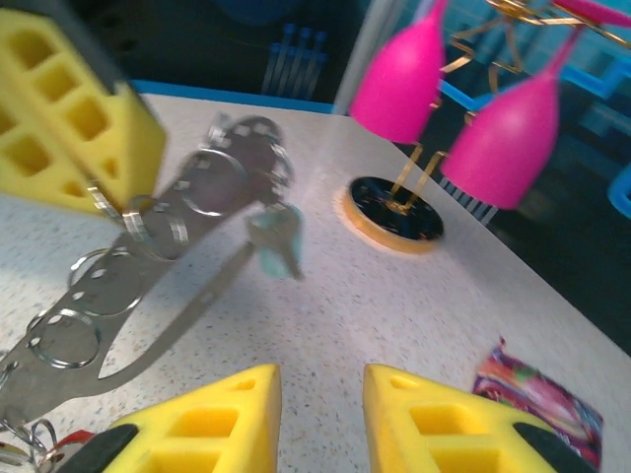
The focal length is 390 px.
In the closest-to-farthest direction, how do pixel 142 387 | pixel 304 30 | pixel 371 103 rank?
pixel 142 387 → pixel 371 103 → pixel 304 30

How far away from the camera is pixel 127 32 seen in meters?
0.16

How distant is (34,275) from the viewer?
30.8 centimetres

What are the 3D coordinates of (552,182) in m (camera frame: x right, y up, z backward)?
(0.357, 0.087, -0.579)

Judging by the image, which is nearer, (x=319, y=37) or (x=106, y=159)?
(x=106, y=159)

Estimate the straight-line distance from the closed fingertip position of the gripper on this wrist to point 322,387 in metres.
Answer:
0.25

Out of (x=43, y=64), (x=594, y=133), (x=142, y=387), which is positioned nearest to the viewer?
(x=43, y=64)

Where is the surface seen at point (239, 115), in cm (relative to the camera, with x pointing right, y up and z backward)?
(-13.5, 21.6, -66.7)

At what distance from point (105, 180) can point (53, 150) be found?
16mm

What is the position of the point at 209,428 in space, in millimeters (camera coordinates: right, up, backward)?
(-21, -36, -73)

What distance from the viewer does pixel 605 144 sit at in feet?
1.71

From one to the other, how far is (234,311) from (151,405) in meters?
0.11

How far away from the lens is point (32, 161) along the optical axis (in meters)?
0.11

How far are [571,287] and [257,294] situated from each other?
0.48m

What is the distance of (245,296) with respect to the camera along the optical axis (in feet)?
1.21

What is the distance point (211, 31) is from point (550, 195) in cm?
62.1

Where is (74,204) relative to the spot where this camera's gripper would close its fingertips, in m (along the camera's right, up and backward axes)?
(-0.074, 0.045, -0.022)

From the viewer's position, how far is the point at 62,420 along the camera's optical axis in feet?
0.79

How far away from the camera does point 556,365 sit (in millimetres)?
448

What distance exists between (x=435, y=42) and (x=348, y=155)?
33.3 centimetres

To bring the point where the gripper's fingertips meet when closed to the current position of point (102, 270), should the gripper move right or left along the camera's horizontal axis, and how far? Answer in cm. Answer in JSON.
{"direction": "left", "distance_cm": 7.4}

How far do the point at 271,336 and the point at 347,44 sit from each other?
2.281ft

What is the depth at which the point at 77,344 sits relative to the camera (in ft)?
0.42

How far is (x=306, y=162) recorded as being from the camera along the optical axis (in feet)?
2.04

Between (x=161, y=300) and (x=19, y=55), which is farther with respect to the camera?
(x=161, y=300)

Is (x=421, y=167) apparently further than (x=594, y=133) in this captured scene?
Yes

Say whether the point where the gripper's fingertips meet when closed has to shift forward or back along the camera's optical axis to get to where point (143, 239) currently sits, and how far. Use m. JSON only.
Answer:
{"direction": "forward", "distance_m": 0.035}
